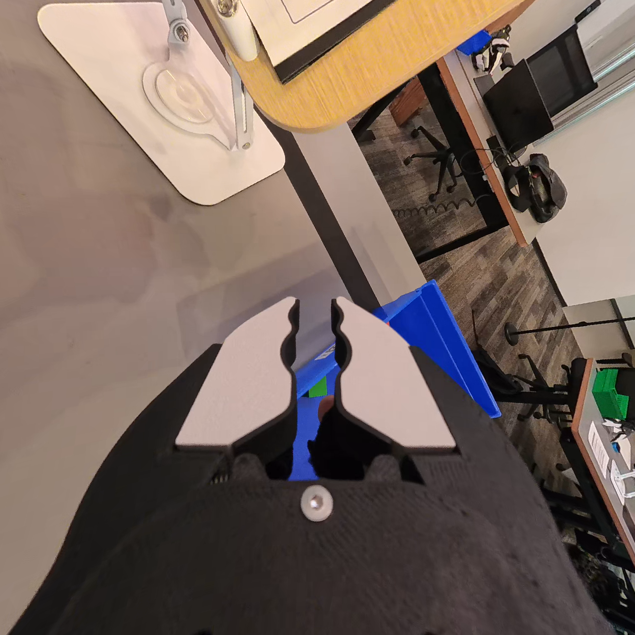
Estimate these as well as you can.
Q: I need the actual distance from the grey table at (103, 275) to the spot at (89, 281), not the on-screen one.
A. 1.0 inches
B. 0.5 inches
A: B
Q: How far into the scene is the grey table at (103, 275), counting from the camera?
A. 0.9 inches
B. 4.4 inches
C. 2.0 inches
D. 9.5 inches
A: D
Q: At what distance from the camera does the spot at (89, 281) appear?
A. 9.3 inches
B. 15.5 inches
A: A
